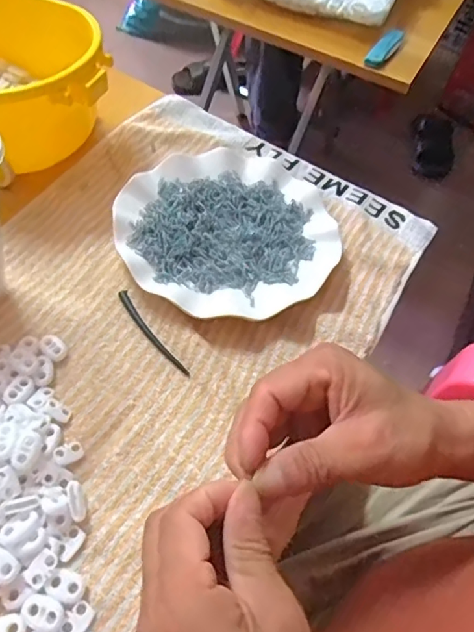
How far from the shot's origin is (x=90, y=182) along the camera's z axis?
468mm

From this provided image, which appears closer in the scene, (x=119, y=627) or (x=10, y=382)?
(x=119, y=627)

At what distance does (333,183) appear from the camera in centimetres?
51.1

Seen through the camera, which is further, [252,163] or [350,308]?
[252,163]

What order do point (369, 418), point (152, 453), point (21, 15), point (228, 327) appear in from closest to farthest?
point (369, 418)
point (152, 453)
point (228, 327)
point (21, 15)

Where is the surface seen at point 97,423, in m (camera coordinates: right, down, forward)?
(-0.094, 0.071, 0.354)

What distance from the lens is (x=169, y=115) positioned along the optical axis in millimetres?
542

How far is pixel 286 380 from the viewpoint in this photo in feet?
0.95

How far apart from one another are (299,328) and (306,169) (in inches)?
7.72

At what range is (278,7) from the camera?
0.71 meters

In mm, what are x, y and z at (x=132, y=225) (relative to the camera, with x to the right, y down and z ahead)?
(-87, -76, 423)

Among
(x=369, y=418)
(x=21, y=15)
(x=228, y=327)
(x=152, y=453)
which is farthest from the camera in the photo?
(x=21, y=15)

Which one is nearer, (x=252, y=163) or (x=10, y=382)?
(x=10, y=382)

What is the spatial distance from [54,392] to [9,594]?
0.12 m

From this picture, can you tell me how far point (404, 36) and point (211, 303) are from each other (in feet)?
1.71

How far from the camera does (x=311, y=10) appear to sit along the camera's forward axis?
689 mm

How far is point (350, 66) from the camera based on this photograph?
667 mm

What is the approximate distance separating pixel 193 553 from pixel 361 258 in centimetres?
28.9

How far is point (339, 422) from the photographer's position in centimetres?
28.3

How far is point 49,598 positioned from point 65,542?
0.093ft

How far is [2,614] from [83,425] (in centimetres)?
10.8

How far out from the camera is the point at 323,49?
67.0 centimetres

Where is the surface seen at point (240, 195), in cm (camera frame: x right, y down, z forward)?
(0.3, -11.0, 46.6)
